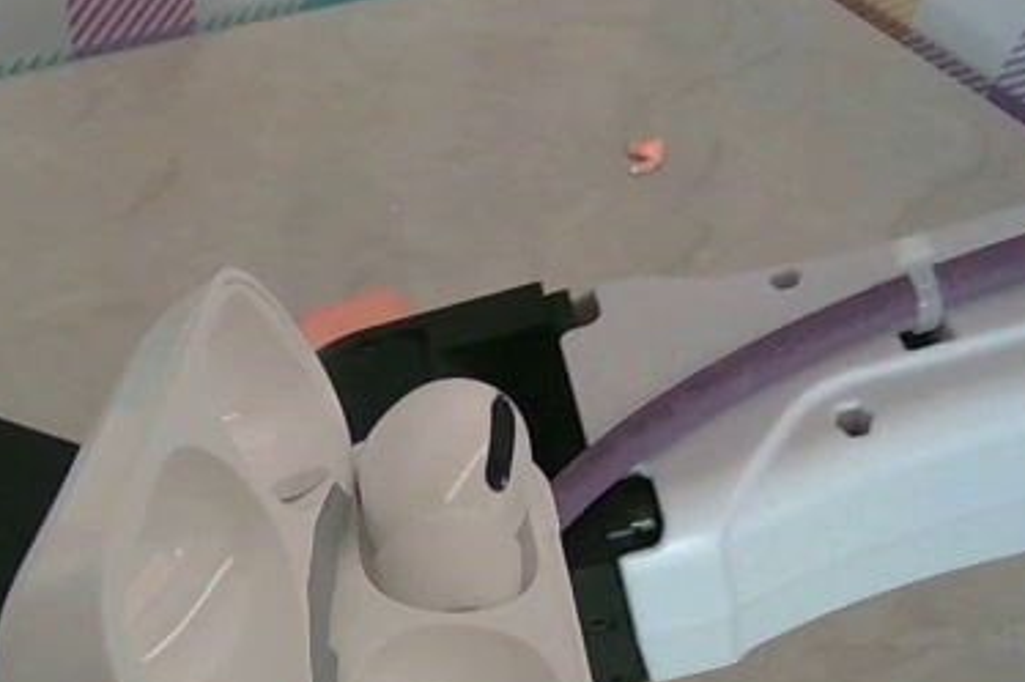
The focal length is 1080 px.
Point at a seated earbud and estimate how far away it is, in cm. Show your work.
Pixel: (442, 464)
Opposite edges: (360, 495), (524, 495)
Apparent size = 524 - 360 = 164 px
True size: about 1.4 cm
Distance from the camera = focal length * true size / apparent size = 1080 * 1.4 / 164 = 9.2 cm
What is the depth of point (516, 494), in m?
0.091
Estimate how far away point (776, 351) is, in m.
0.180
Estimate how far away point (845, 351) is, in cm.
17.9
